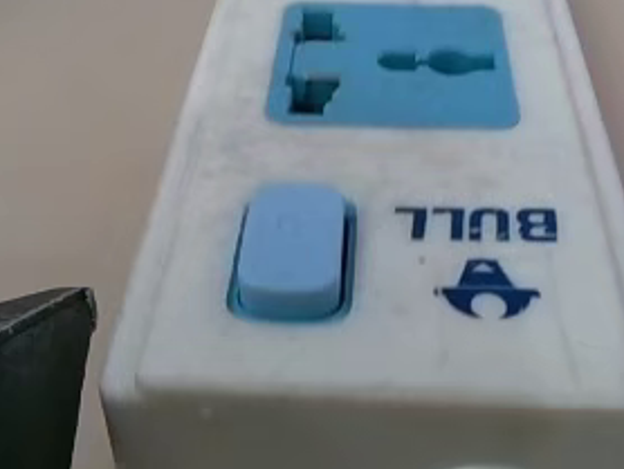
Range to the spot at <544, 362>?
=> Seen from the camera, the spot at <544, 362> lies at a depth of 82 millimeters.
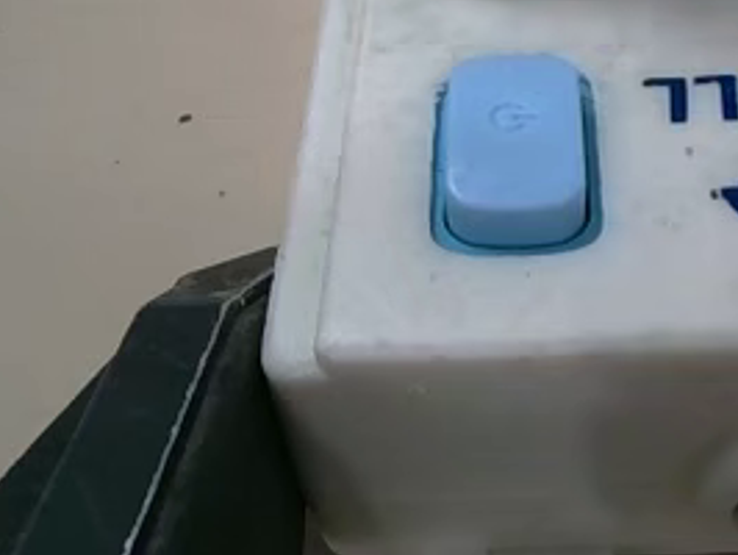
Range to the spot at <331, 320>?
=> Seen from the camera, the spot at <331, 320> lies at a depth of 75 millimeters.
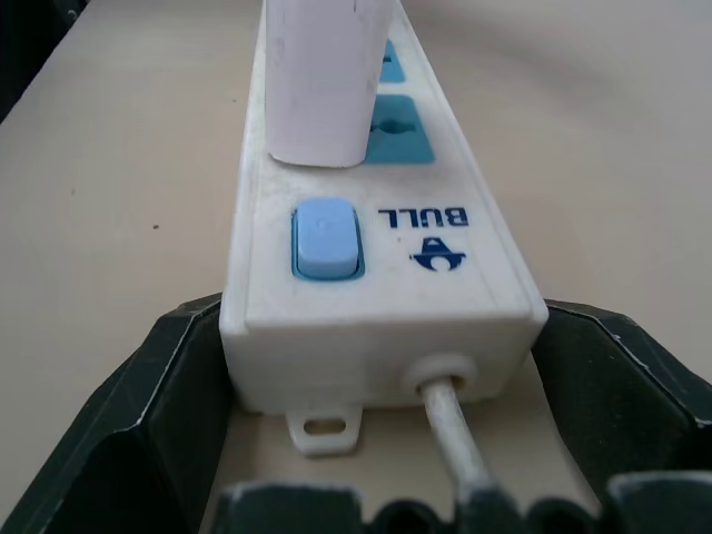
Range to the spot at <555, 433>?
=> Seen from the camera, the spot at <555, 433> lies at a depth of 89 millimeters.
